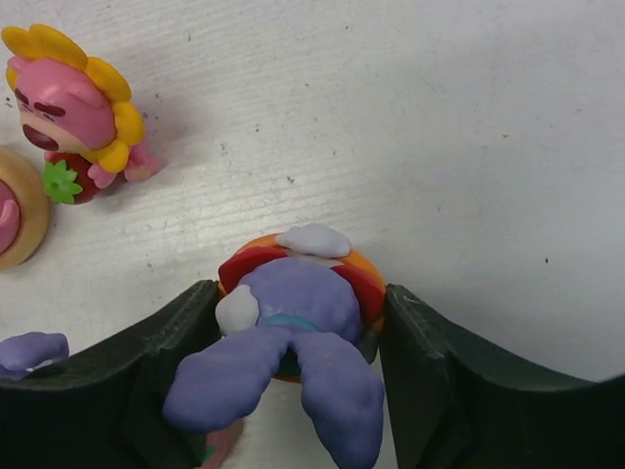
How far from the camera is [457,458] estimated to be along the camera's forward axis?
0.068 metres

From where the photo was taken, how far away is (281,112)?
18.5 centimetres

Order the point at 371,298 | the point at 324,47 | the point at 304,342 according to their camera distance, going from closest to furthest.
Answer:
1. the point at 304,342
2. the point at 371,298
3. the point at 324,47

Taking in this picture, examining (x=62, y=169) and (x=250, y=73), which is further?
(x=250, y=73)

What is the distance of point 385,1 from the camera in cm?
18.3

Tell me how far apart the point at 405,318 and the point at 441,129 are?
0.098m

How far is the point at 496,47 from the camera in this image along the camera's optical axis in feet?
0.578

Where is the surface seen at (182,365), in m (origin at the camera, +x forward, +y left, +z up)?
(0.087, 0.026, -0.026)

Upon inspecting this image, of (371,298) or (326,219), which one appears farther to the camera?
(326,219)

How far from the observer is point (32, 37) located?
0.460ft

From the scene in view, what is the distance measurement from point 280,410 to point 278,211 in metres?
0.079

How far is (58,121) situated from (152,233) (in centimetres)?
6.0

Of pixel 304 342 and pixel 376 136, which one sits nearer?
pixel 304 342

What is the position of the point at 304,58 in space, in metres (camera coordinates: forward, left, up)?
(0.185, 0.003, 0.074)

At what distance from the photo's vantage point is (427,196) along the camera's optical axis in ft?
0.577

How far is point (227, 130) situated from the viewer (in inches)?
7.37

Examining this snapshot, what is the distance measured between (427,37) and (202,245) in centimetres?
12.6

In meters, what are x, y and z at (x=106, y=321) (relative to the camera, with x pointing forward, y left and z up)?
(0.188, 0.088, -0.037)

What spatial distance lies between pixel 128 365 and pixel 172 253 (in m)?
0.117

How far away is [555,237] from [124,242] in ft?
0.569

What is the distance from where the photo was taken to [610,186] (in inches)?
6.61

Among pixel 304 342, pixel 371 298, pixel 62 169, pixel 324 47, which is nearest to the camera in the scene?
pixel 304 342

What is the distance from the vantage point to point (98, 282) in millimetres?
190
